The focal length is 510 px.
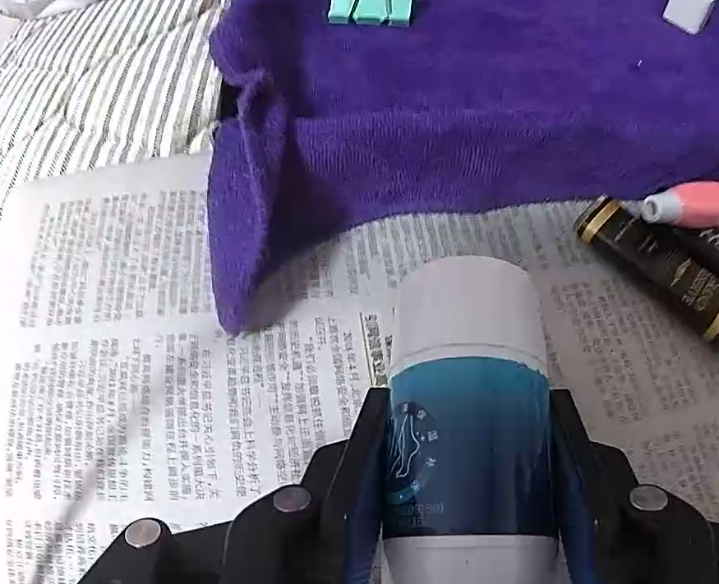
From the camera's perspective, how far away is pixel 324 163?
14.5 centimetres

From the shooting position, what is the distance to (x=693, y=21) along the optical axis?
23.3 cm

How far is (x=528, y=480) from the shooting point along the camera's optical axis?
83 millimetres

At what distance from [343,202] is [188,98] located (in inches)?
4.28

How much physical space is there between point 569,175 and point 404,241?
0.201 ft

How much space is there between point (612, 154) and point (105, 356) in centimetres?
17.9

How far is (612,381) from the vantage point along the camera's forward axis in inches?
5.41

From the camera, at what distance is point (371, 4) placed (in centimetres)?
22.1

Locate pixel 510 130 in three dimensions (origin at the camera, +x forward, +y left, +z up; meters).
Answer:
(0.143, -0.045, 0.050)

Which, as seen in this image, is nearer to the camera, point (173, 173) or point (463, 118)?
point (463, 118)

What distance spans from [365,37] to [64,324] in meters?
0.180

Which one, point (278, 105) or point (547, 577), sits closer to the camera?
point (547, 577)

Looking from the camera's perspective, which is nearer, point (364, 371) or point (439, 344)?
point (439, 344)

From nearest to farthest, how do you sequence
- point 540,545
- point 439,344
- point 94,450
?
point 540,545 < point 439,344 < point 94,450

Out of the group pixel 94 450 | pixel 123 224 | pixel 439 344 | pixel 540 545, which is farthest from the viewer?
pixel 123 224

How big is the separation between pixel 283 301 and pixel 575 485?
0.104 metres

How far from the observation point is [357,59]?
21.1 cm

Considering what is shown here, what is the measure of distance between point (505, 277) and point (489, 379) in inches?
0.97

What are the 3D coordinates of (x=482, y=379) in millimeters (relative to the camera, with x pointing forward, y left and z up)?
(91, -23, -16)

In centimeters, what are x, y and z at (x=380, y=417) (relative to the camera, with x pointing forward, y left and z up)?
(10.4, -0.4, -2.6)

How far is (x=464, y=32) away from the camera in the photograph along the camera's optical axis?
22.3cm

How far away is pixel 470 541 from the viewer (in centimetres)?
7.8

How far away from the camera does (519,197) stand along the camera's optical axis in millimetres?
166
